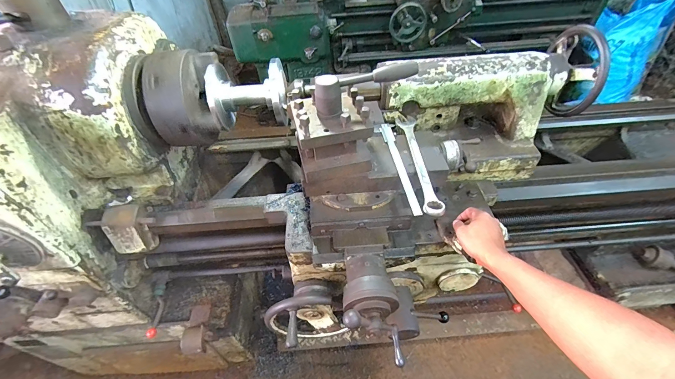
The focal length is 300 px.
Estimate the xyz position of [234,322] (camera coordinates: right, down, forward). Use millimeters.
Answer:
(-376, 489, 1099)

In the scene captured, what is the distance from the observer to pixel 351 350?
1328 mm

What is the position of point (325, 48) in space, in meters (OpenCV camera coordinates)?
(-0.078, -0.914, 1.947)

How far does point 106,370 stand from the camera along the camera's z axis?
1184 mm

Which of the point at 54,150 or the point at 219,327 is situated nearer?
the point at 54,150

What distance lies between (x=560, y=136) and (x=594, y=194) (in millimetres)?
384

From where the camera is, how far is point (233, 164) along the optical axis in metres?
1.080

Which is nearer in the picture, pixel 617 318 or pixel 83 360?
pixel 617 318

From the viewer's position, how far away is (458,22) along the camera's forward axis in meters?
1.913

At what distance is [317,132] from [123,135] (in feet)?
1.432

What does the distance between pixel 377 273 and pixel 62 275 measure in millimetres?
757

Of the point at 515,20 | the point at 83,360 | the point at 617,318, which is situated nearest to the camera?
the point at 617,318

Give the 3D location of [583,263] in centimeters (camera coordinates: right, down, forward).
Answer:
(91.0, 27.4, 111.0)

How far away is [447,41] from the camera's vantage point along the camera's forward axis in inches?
82.77

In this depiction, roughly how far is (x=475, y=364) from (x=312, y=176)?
3.932 feet

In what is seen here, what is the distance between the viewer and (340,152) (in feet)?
2.062

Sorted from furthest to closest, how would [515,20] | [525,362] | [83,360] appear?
[515,20] → [525,362] → [83,360]

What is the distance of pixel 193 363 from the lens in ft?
4.004

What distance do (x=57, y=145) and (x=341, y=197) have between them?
24.28 inches

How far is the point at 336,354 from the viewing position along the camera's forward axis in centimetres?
132.9

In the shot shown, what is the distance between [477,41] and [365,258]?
6.744ft

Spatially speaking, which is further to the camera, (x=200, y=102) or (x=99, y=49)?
(x=200, y=102)

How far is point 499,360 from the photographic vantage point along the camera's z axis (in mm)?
1280
